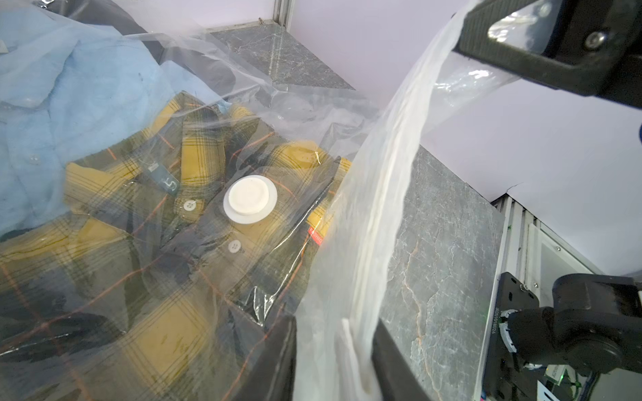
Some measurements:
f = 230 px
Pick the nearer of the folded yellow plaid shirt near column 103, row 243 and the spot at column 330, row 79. The folded yellow plaid shirt near column 103, row 243.
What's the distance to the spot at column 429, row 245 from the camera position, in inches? 15.1 inches.
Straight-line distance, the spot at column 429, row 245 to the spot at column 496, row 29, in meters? 0.329 meters.
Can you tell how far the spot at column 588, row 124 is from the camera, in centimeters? 39.3 centimeters.
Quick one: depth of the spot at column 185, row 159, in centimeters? 24.9 centimeters.
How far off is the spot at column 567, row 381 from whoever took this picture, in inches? 13.2 inches.
